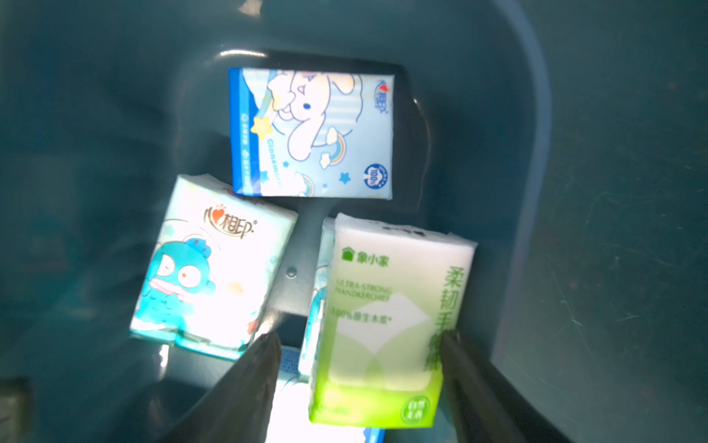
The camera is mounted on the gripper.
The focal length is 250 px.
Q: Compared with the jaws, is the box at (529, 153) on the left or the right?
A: Confirmed: right.
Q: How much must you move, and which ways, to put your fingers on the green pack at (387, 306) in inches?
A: The fingertips need to go 0.3 in right, 0.9 in up and 0.2 in forward.
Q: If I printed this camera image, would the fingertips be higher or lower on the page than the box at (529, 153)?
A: In the camera image, the fingertips appear lower than the box at (529, 153).
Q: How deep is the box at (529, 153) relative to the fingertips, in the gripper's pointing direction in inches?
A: I'd say 0.9 in.
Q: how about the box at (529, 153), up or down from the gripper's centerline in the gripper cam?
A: Up, toward the box at (529, 153).
